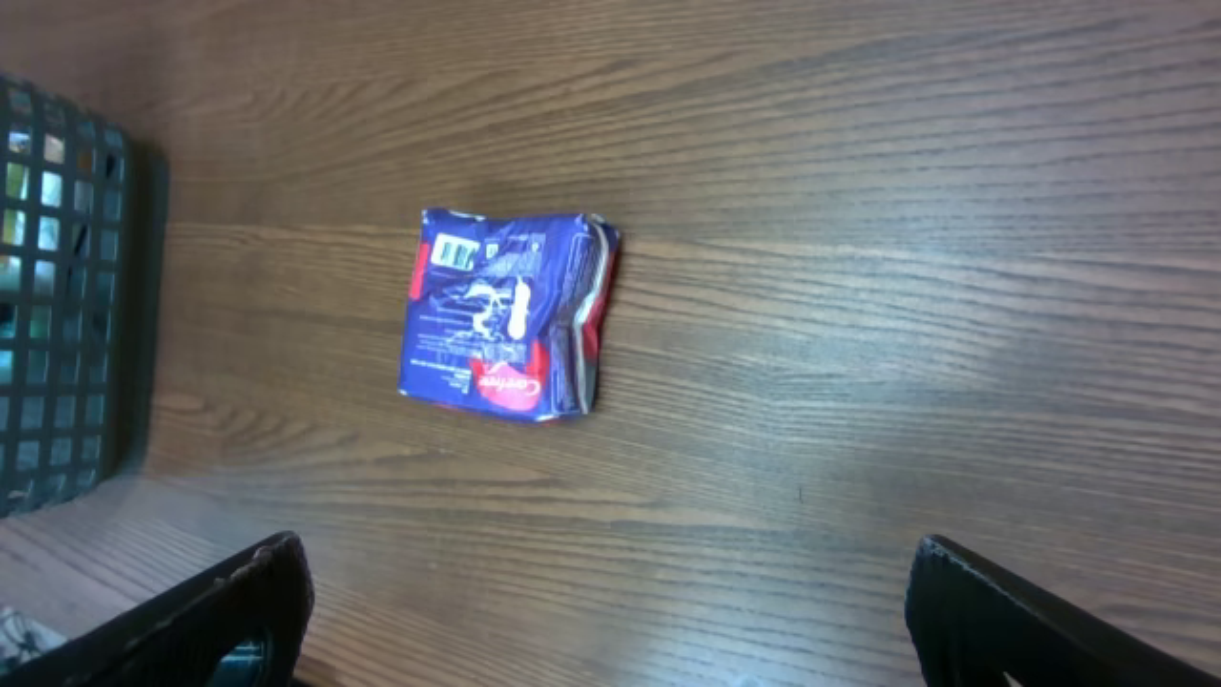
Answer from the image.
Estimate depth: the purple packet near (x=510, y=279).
about 37.1 cm
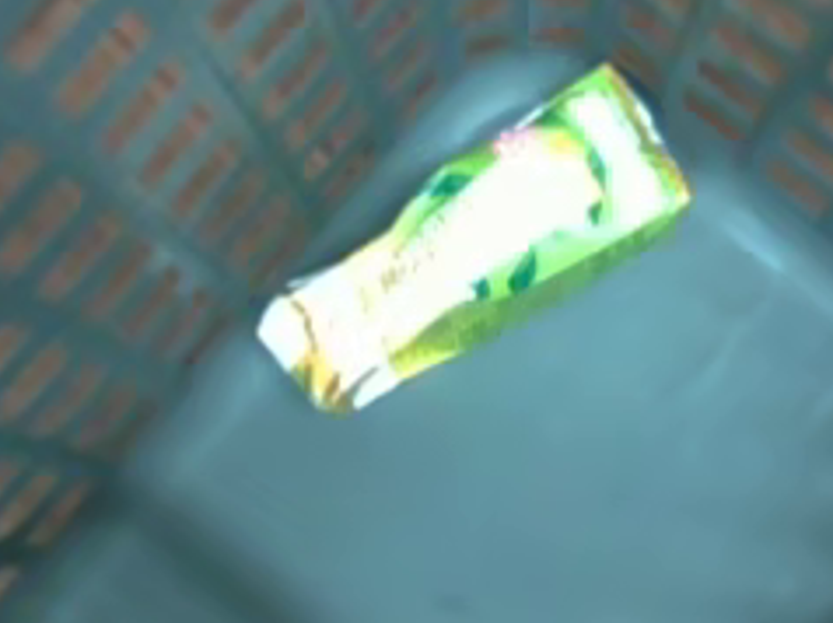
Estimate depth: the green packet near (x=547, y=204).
about 35.6 cm
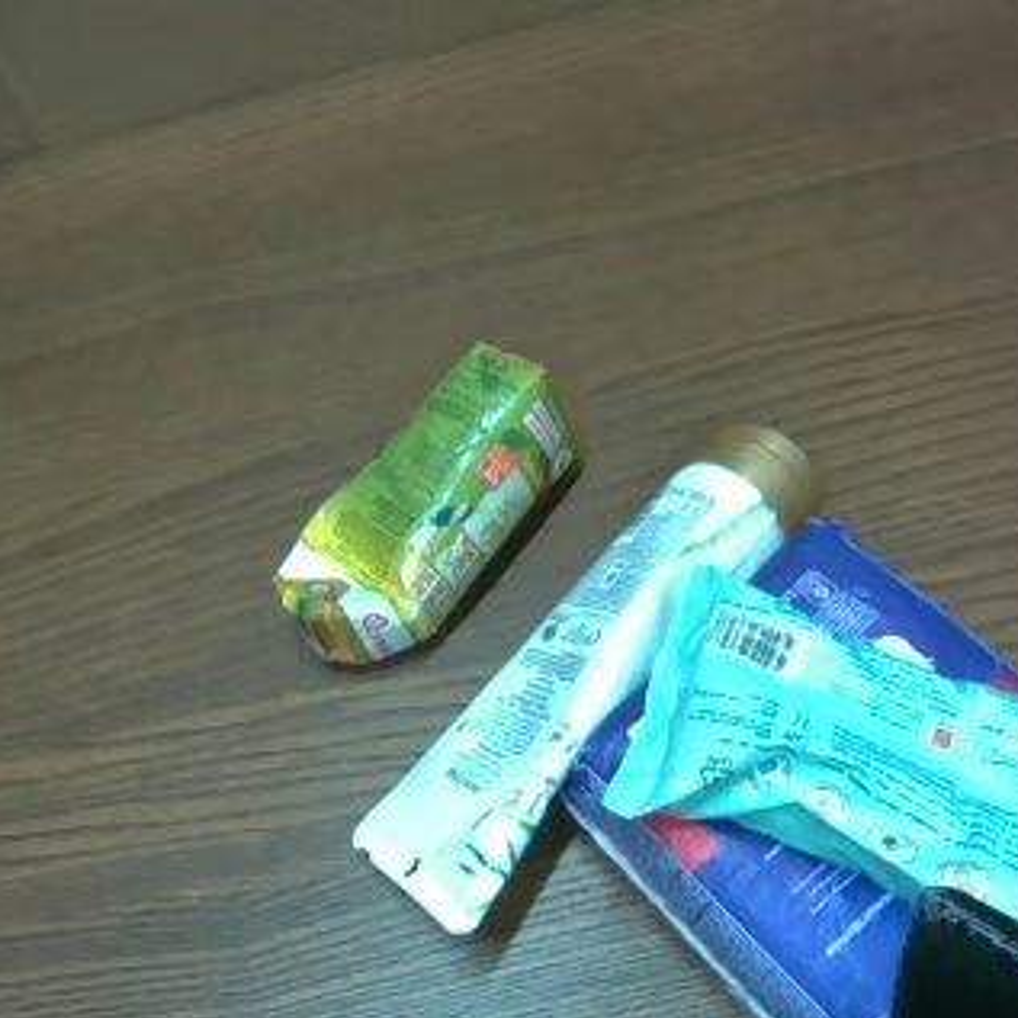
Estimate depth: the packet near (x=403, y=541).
about 38.9 cm
